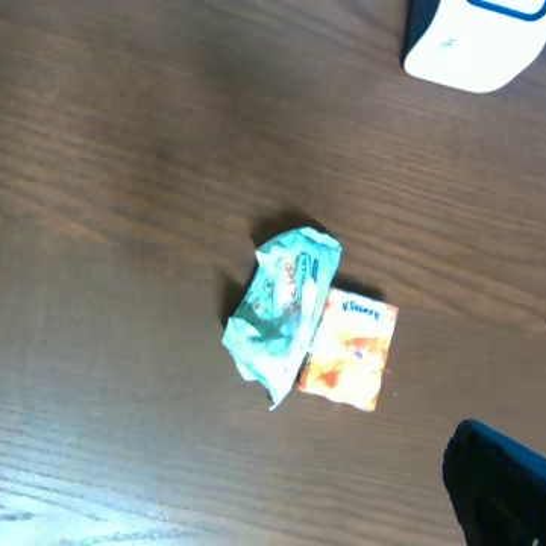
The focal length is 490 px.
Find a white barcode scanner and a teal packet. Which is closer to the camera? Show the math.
White barcode scanner: at (475, 38), depth ≈ 35.6 cm
Teal packet: at (267, 340), depth ≈ 31.4 cm
Compare the depths: 31.4 < 35.6
Closer to the camera: teal packet
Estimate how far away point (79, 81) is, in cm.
35.5
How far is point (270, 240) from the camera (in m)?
0.336
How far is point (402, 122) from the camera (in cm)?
39.8
